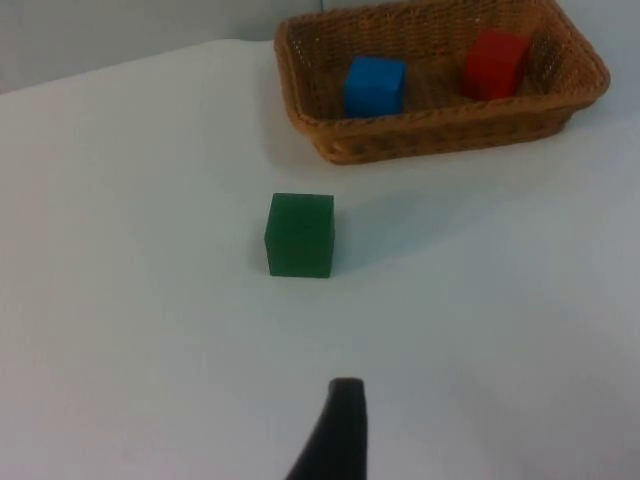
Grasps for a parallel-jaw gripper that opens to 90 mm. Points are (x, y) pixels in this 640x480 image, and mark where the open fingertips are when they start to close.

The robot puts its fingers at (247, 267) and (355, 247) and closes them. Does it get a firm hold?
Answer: Yes

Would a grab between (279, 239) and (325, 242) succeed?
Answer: No

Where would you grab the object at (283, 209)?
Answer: [[258, 239], [346, 241]]

